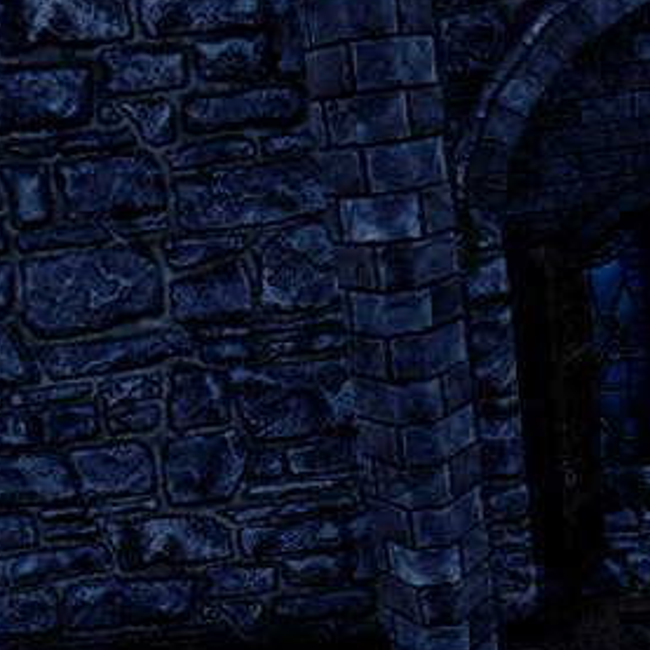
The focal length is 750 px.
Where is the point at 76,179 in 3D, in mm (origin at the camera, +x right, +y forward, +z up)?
(-1506, 4750, 911)

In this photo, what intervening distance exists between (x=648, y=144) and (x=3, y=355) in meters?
4.57

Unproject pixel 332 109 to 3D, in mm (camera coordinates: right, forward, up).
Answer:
(37, 2805, 822)

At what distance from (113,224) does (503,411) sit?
2.71m

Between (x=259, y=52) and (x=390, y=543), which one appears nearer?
(x=390, y=543)

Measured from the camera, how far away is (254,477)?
5.21 m

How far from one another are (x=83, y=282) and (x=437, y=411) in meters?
2.82

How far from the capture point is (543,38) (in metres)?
4.17

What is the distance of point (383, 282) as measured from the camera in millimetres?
2886

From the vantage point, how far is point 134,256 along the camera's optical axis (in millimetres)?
4853

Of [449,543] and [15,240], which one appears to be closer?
[449,543]

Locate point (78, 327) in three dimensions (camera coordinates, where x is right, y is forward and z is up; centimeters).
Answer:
(-156, 502, 0)

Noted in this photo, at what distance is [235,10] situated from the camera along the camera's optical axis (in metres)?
4.38

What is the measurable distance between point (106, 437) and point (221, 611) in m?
1.50

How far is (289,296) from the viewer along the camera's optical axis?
15.9 feet

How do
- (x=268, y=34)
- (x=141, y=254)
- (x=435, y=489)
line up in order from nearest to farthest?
(x=435, y=489), (x=268, y=34), (x=141, y=254)

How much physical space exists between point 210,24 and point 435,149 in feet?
7.22

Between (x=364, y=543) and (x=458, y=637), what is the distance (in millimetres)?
2005

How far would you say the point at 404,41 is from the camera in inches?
105

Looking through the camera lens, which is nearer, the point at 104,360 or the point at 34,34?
the point at 34,34

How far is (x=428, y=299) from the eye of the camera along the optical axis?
2.92 m

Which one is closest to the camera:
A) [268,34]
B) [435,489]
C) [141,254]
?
[435,489]

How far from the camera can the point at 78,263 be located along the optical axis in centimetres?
490
